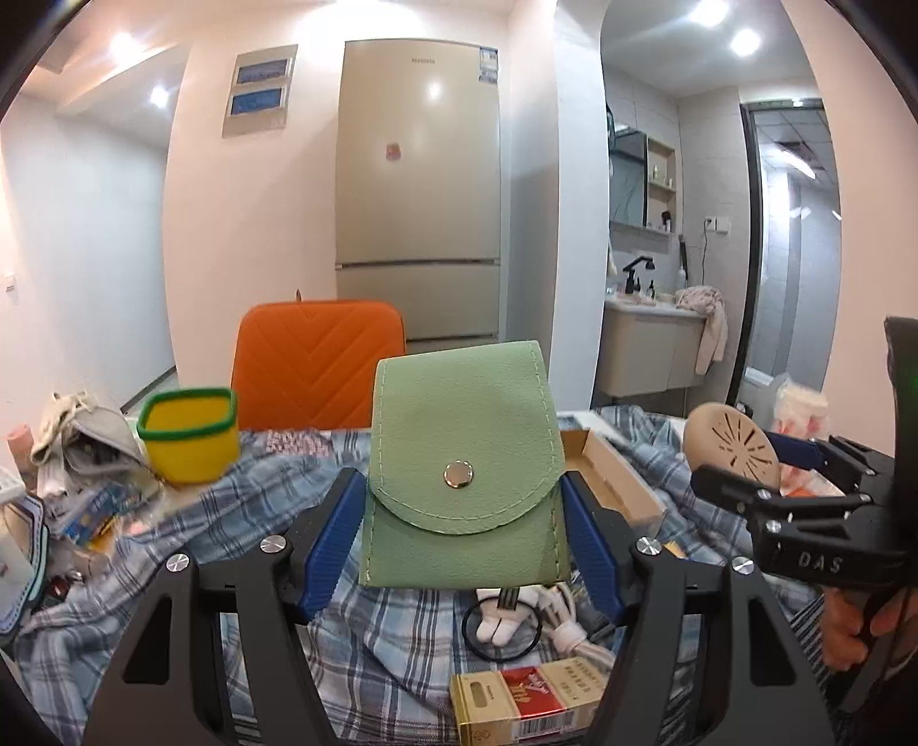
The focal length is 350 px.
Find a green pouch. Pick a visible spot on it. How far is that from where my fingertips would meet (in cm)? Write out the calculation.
Where the fingertips would meet: pixel (456, 475), depth: about 13.1 cm
Green pouch: pixel (479, 407), depth: about 12.4 cm
Forward = object depth - fingertip depth = 12.4 - 13.1 = -0.7 cm
Right of the fingertips: about 0.8 cm
Down from the fingertips: about -2.6 cm
Straight-line distance = sqrt(forward^2 + right^2 + down^2) = sqrt((-0.7)^2 + 0.8^2 + (-2.6)^2) = 2.8 cm
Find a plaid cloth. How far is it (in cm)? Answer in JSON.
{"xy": [384, 653], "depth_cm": 18.2}
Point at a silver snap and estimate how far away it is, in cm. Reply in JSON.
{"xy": [457, 475], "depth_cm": 11.1}
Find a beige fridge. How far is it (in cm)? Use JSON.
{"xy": [419, 112], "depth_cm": 84.2}
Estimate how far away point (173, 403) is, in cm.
35.8
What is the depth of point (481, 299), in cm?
110.3
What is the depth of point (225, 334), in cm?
136.4
